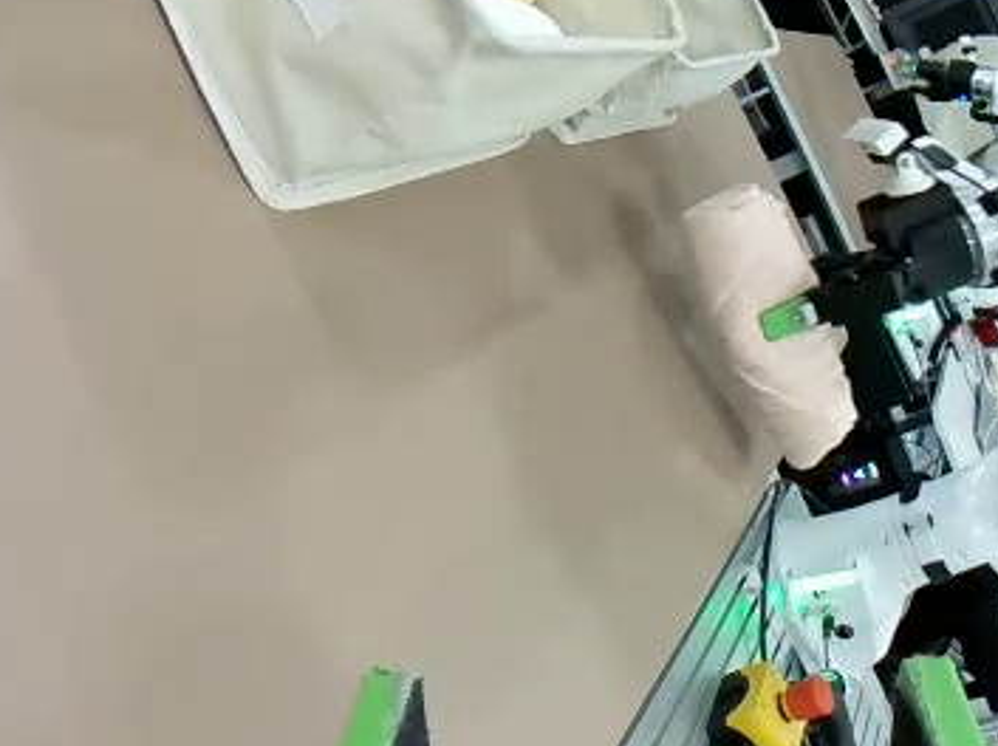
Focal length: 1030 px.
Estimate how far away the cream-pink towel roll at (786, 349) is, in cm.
79.3
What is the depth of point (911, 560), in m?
1.10
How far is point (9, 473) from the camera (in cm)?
27.8
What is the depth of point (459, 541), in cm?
46.7
